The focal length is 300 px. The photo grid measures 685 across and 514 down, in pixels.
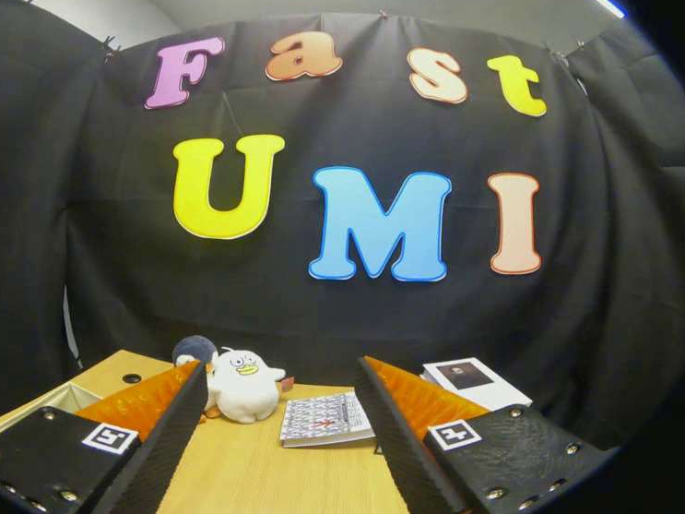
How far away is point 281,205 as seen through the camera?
2.519 ft

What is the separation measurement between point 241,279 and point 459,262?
58.5 centimetres

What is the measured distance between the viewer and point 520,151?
28.38 inches

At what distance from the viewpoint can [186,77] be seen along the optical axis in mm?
766

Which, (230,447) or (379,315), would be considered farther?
(379,315)

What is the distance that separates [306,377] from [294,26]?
4.275ft

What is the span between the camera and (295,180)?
0.762m

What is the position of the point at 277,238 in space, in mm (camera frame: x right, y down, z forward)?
(-170, -55, 775)

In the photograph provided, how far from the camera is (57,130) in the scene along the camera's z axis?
61.9 cm

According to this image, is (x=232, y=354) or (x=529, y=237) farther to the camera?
(x=529, y=237)

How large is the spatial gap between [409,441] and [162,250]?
2.977 ft

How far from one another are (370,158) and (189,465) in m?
0.904

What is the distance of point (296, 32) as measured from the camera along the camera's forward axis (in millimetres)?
742

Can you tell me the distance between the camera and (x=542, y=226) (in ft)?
2.394

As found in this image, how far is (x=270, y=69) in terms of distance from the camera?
2.468 ft

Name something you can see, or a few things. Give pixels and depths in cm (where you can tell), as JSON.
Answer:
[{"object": "white book", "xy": [475, 380], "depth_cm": 59.3}, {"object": "wooden table", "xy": [255, 493]}, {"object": "white plush duck", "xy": [244, 384], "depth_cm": 56.9}, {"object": "dark round plush", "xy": [194, 350], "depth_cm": 54.2}, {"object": "shallow tray", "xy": [66, 399], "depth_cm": 30.4}, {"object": "patterned booklet", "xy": [324, 419], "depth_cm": 54.9}]

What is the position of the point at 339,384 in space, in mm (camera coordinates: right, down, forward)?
(7, 416, 799)

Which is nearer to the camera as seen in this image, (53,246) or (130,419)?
(130,419)
